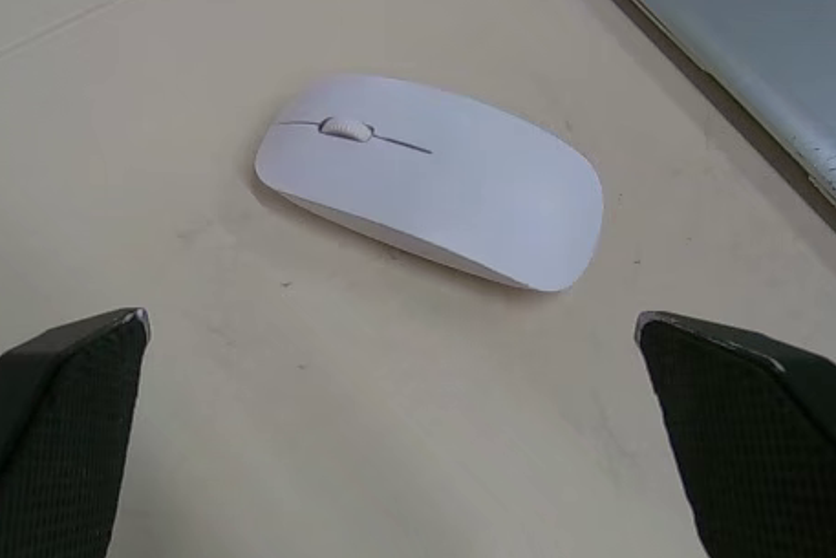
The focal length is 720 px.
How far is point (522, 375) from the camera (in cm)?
19.6
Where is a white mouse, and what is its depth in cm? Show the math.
Location: (452, 180)
Edge pixels: (280, 115), (596, 234)
Span in pixels = √((596 - 280)² + (234 - 115)²) = 338 px
Physical span ≈ 10.7 cm
Distance from the camera = focal length × physical span / span in pixels = 720 × 10.7 / 338 = 22.8 cm
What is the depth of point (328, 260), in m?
0.22
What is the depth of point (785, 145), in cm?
22.8
